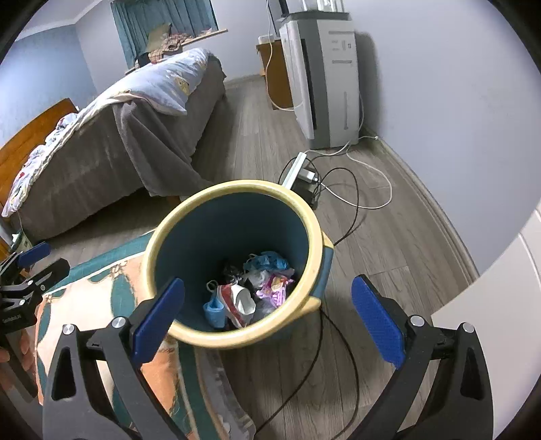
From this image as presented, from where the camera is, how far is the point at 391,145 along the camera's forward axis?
0.646 meters

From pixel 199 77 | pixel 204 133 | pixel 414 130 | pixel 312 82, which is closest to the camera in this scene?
pixel 414 130

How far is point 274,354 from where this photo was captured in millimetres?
375

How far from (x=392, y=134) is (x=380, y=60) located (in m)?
0.279

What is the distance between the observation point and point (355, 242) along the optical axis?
52.8 cm

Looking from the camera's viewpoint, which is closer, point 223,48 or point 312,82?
point 312,82

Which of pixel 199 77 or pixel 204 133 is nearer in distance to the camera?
pixel 199 77

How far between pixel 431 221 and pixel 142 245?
0.722 metres

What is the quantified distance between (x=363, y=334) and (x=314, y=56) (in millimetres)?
844

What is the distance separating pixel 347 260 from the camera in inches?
19.60

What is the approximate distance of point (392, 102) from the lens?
0.535 metres

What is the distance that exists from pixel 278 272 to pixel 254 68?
2.931m

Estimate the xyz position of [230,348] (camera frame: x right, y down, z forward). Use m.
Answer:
(-0.040, 0.129, 0.179)

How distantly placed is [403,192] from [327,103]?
0.437 metres

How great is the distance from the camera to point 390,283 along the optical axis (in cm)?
42.8

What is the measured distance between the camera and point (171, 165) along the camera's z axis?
626mm

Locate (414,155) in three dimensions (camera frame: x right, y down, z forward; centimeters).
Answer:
(45.5, -20.3, 52.2)

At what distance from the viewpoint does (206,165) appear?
36.90 inches

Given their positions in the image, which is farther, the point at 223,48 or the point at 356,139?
the point at 223,48

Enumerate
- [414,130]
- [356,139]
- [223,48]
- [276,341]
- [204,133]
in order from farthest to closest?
[223,48]
[204,133]
[356,139]
[414,130]
[276,341]

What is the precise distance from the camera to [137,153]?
1.708 feet

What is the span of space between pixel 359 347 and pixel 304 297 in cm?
28.8

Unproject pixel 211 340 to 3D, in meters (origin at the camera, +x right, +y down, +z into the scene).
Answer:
(-0.060, 0.122, 0.179)
